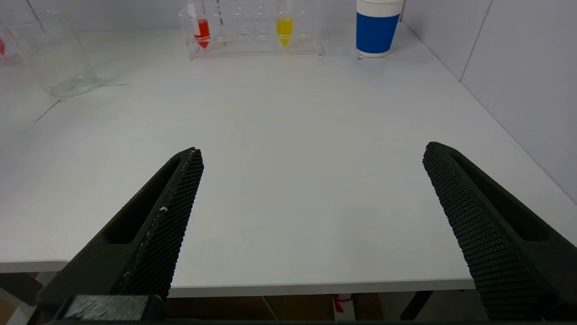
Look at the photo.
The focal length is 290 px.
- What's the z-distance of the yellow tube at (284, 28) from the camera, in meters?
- 0.501 meters
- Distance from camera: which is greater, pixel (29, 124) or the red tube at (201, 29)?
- the red tube at (201, 29)
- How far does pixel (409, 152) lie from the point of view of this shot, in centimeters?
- 31.8 centimeters
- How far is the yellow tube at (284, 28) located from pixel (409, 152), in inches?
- 12.5 inches
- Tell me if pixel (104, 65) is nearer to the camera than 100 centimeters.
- yep
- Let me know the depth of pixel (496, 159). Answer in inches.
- 12.0 inches
